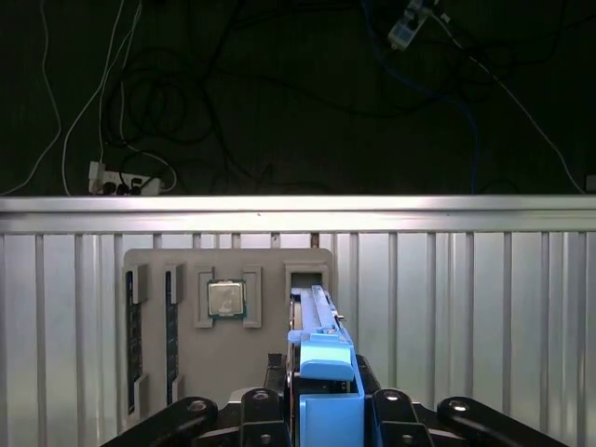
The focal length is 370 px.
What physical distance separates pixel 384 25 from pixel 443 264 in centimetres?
108.8

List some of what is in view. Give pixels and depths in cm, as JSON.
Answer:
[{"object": "disk", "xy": [327, 368], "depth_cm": 12.6}, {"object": "processor", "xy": [225, 299], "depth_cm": 35.4}, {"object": "grey holder plate", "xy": [185, 372], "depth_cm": 36.6}]

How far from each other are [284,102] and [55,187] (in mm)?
803

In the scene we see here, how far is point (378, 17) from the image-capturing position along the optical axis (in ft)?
3.93

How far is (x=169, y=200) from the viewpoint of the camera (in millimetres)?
372

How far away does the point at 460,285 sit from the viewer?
0.38 meters

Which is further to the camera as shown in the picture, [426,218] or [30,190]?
[30,190]

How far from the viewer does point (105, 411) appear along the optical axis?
1.228ft

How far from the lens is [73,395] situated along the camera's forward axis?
0.37 metres

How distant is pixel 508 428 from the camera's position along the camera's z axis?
0.10m

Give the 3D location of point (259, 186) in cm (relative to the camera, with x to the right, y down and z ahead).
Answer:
(-12.7, -13.6, 120.7)

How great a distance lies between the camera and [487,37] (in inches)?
47.55

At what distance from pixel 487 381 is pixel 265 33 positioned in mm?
1179

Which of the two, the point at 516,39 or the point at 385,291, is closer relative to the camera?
the point at 385,291

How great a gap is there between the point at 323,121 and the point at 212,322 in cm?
97.3

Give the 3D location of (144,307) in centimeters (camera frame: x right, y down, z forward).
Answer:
(-15.2, 7.9, 36.4)

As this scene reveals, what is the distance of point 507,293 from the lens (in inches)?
14.97

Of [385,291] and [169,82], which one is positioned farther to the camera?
[169,82]
